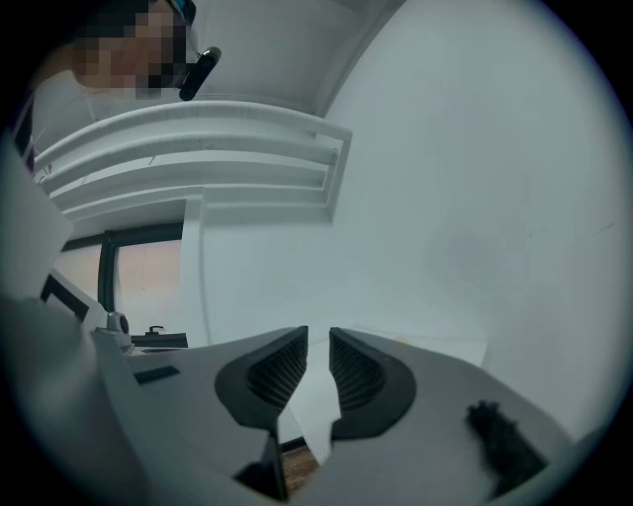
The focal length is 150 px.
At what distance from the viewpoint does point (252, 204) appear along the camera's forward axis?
0.98 metres

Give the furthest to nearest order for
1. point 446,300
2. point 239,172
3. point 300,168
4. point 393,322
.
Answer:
point 300,168
point 239,172
point 393,322
point 446,300

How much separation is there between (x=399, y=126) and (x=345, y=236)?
2.379 feet

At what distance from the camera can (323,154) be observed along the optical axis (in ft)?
3.25

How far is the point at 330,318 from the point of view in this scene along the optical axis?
947 mm

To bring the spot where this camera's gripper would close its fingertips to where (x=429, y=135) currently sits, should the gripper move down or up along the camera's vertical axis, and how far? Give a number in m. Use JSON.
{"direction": "up", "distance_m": 0.523}

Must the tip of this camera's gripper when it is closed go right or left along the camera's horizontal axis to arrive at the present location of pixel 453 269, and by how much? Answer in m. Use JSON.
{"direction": "right", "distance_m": 0.503}

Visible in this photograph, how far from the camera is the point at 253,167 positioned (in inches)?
38.02

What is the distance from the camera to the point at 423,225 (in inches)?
21.05

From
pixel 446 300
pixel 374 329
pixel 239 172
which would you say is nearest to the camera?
pixel 446 300

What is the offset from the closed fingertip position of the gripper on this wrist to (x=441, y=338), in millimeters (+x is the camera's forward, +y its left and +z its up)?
(358, -521, -306)

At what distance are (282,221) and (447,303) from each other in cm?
103.4

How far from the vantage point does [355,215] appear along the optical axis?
0.93 metres

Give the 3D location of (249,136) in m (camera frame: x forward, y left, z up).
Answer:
(0.724, 0.412, 0.699)

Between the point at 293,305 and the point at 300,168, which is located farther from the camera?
the point at 300,168

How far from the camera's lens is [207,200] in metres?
0.84

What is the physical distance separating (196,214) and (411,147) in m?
1.21

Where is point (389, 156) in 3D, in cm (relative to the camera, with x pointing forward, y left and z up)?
(63.0, -35.5, 47.8)

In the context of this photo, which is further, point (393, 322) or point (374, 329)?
point (374, 329)

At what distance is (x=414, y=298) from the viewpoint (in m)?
0.59

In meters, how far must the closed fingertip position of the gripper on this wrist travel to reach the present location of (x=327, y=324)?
0.93

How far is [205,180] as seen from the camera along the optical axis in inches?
34.31

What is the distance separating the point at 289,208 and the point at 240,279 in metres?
0.61

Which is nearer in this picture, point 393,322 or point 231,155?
point 393,322

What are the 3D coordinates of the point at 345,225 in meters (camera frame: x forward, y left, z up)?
(1.026, -0.193, 0.186)

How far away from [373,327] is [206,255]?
3.603ft

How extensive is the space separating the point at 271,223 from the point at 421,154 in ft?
3.05
